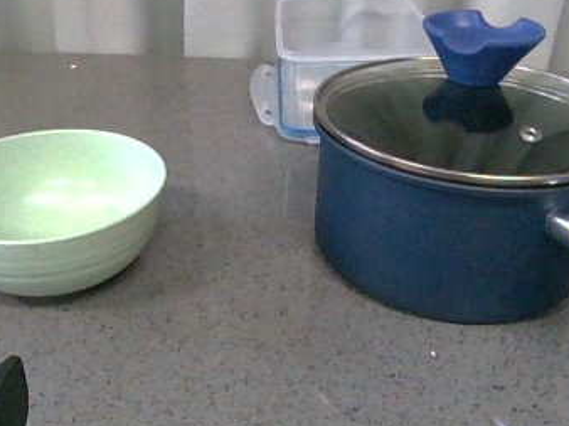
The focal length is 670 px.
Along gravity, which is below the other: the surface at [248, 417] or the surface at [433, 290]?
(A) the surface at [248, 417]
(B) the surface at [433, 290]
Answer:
A
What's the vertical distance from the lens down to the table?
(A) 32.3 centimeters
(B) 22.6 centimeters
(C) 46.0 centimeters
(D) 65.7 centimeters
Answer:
B
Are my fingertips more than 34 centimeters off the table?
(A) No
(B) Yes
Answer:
A
